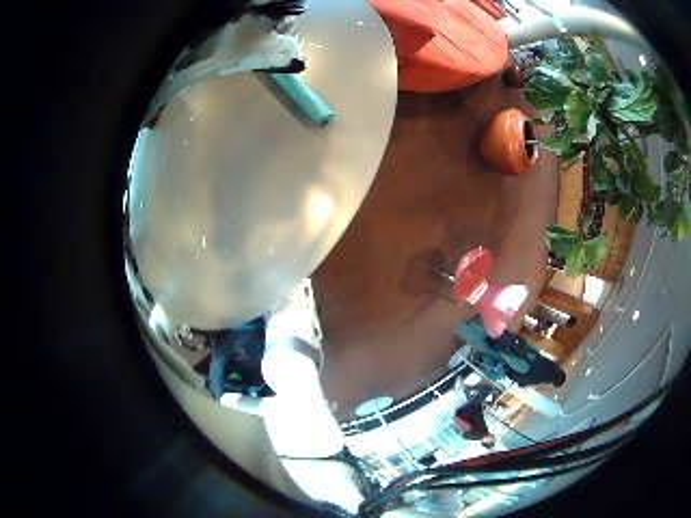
- point [372, 316] camera depth (meters): 1.25
- measured depth of the round pot at [512, 141] (meters): 1.10
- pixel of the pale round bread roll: Not in the image
